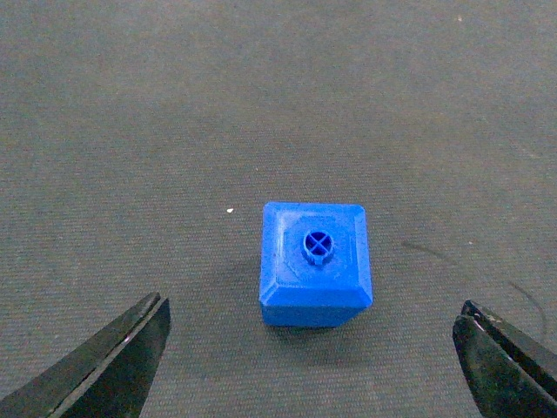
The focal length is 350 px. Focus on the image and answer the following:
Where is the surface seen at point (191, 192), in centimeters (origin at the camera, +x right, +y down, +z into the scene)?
(-6.3, -1.7, 23.4)

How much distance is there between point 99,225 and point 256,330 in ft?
0.390

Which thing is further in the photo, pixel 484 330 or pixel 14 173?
pixel 14 173

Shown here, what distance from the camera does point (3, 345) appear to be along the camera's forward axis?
188mm

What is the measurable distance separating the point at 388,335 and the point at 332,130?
0.493ft

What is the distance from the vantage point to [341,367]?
0.190m

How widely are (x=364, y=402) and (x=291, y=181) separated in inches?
5.55

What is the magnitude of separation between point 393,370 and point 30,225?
0.768 ft

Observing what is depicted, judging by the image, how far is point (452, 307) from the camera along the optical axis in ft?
0.684

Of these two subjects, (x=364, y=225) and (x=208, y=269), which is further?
(x=208, y=269)

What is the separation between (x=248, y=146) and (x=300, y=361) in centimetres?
14.9

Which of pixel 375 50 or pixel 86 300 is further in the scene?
pixel 375 50

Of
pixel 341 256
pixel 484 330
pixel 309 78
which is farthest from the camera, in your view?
pixel 309 78

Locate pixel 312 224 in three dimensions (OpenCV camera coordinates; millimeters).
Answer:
(11, 3, 154)

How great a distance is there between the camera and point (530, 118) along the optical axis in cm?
28.0

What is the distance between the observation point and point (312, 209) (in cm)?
15.9

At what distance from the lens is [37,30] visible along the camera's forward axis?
0.294m

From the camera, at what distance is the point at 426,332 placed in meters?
0.201

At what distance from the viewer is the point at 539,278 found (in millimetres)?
219

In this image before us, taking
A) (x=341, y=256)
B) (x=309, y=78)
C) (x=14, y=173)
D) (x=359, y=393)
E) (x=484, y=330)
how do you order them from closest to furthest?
(x=484, y=330) < (x=341, y=256) < (x=359, y=393) < (x=14, y=173) < (x=309, y=78)

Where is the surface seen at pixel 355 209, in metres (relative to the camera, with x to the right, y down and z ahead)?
(0.032, -0.004, 0.161)

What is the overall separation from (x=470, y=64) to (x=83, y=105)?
1.056 ft

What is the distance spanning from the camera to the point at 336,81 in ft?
0.944
